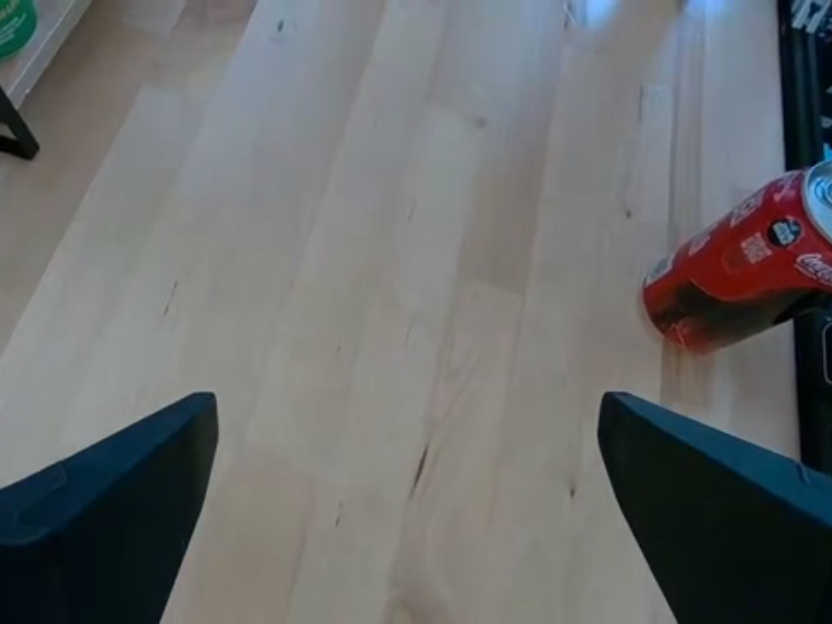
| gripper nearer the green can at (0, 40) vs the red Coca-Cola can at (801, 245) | the red Coca-Cola can |
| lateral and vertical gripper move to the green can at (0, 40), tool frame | left: 199 mm / up: 94 mm |
